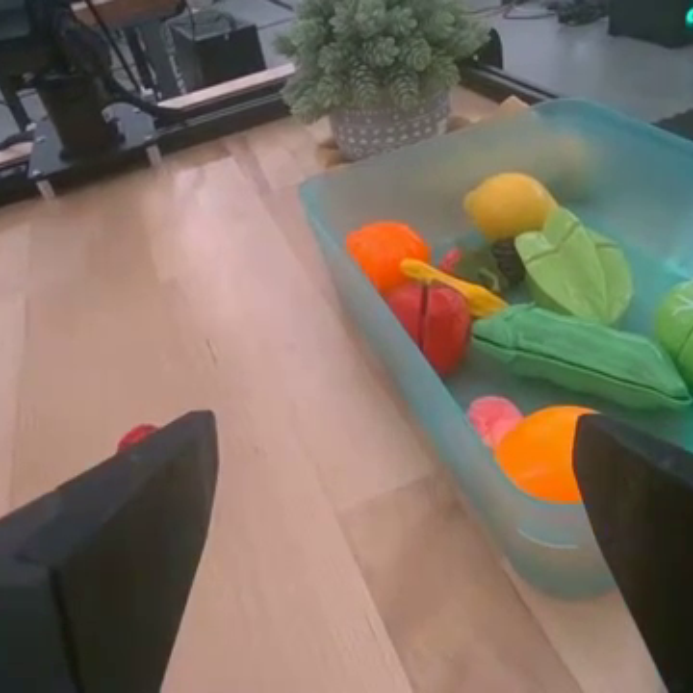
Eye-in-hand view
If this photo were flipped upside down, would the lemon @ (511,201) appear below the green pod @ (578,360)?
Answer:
Yes
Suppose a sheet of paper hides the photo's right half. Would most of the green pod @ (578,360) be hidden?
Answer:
Yes
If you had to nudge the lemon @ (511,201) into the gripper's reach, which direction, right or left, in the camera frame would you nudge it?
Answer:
Left
